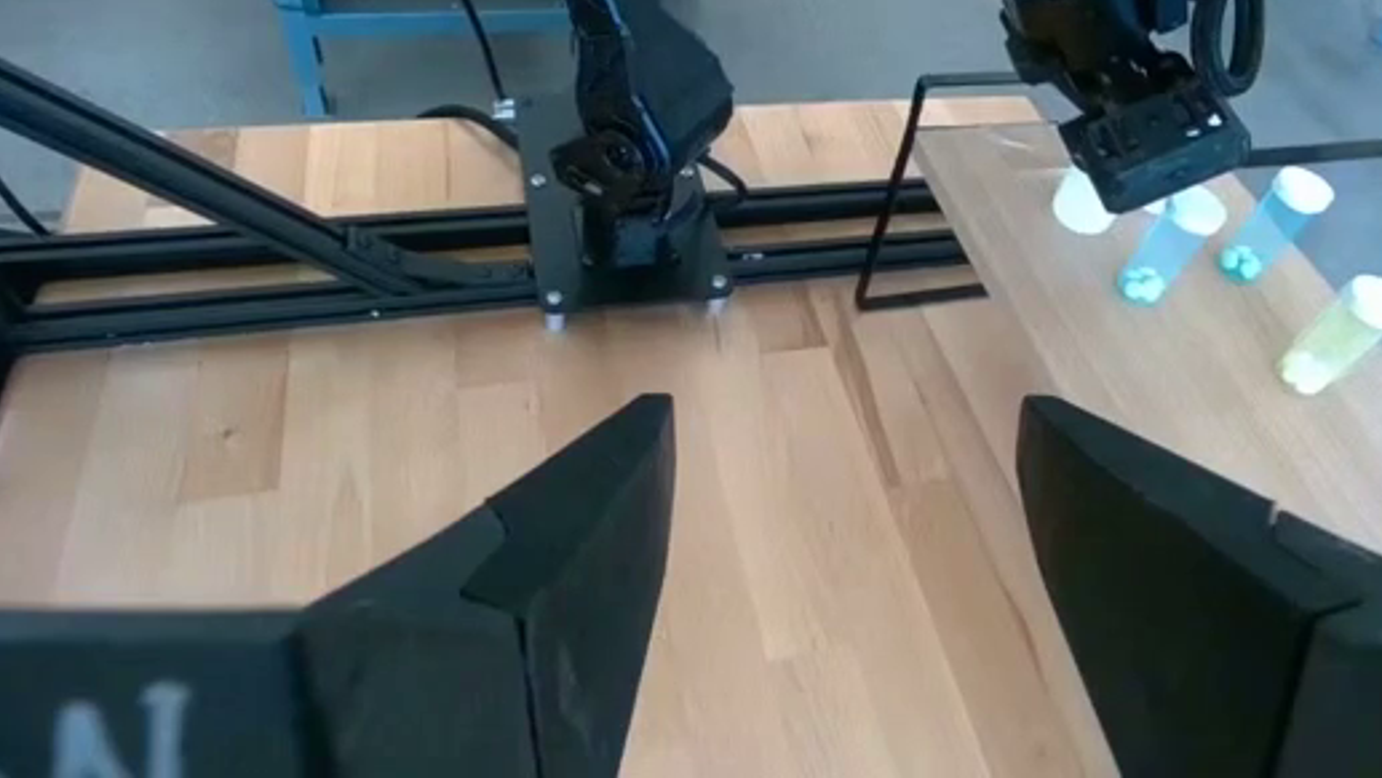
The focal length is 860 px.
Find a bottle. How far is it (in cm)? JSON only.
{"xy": [1303, 193], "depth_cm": 42.2}
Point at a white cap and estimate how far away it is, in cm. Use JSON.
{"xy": [1380, 300], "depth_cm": 37.4}
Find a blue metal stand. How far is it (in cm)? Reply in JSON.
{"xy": [322, 17], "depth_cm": 169.9}
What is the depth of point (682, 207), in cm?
56.1
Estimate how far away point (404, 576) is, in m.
0.06
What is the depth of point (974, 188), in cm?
47.7
